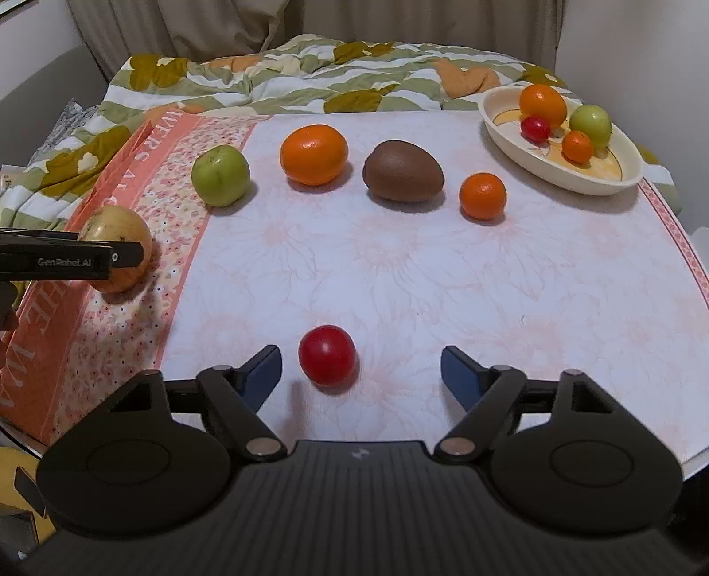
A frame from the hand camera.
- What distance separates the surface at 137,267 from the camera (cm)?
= 21.7
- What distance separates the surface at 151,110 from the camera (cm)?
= 75.7
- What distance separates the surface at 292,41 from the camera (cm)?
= 106.0
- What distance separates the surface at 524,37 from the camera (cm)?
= 105.7
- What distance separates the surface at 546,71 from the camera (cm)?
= 89.8
